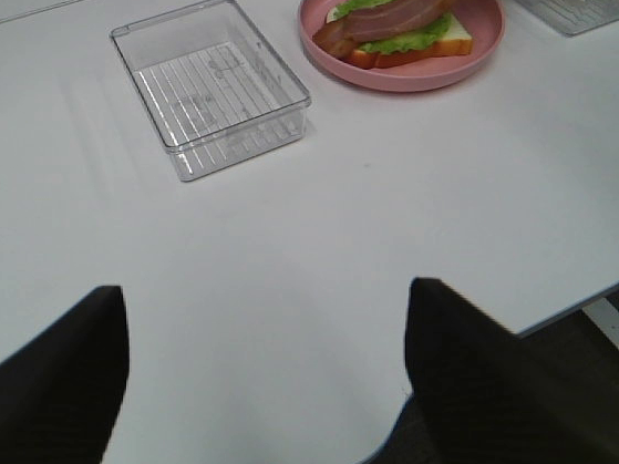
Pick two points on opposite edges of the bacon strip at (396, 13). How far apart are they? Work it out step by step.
Actual size ≈ 3.5 cm
Endpoints: (391, 1), (404, 32)
Size in the image = √((404 − 391)² + (32 − 1)²) = 34 px
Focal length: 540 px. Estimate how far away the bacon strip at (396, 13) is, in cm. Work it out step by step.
Depth = focal length × actual size / size in the image = 540 × 3.5 / 34 = 55.6 cm
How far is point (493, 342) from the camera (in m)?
0.09
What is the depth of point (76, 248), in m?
0.44
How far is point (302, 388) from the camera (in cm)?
35.4
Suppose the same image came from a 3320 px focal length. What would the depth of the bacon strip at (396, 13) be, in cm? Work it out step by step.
Depth = focal length × actual size / size in the image = 3320 × 3.5 / 34 = 341.8 cm
